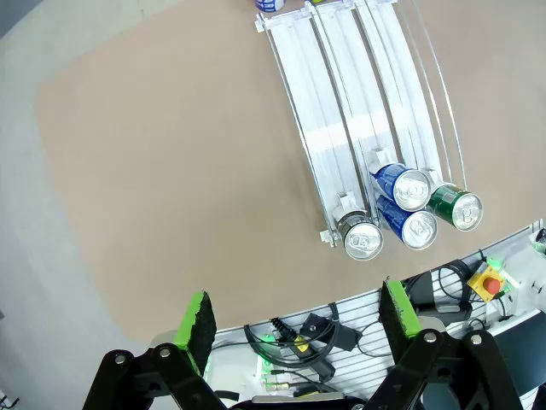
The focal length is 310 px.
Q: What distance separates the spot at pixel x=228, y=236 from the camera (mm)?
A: about 525mm
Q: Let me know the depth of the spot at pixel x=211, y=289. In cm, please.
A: about 55.2cm
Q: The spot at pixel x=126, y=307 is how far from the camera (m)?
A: about 0.575m
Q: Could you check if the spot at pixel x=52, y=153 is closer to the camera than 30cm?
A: no
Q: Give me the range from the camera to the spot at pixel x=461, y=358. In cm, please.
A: about 8.1cm
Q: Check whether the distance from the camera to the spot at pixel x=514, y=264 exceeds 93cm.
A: no
